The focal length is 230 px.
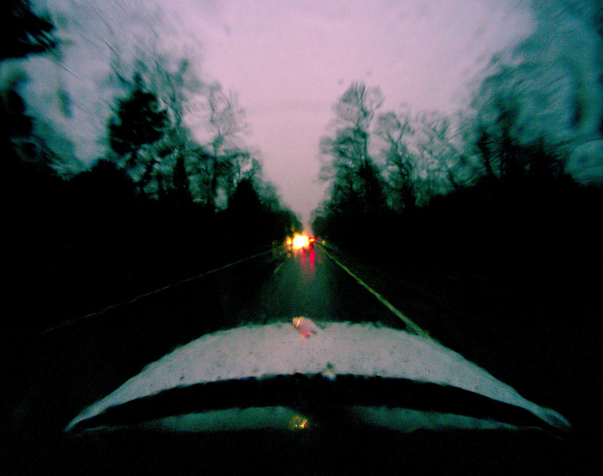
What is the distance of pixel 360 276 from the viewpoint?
8974mm

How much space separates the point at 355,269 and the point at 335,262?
3782 mm

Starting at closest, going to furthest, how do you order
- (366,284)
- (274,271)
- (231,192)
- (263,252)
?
(366,284) → (274,271) → (263,252) → (231,192)

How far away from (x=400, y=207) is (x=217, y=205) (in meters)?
22.3

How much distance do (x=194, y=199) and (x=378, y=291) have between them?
2155cm

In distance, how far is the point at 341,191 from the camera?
4446 centimetres

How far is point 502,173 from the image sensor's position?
1218cm

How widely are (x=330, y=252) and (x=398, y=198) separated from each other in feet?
32.5

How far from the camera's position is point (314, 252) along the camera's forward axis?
1183 inches

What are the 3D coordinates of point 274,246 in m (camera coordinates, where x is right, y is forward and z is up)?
(-5.25, 37.78, -1.57)

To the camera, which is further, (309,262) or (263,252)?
(309,262)

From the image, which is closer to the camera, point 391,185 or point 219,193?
point 391,185

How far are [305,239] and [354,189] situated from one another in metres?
18.3

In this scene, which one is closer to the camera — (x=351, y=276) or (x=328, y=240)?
(x=351, y=276)

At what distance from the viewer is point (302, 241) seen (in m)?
30.1

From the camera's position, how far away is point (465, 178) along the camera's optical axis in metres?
14.7

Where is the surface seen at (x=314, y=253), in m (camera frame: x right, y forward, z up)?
(1.20, 29.96, -2.16)

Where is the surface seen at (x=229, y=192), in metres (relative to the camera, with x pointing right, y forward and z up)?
(-9.99, 29.57, 5.70)

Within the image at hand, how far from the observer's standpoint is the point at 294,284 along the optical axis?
24.8ft

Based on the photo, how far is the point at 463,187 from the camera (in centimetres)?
1352

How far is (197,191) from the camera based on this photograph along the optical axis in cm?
2814

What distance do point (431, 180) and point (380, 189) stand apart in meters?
9.85

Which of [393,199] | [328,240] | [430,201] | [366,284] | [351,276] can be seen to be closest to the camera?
[366,284]
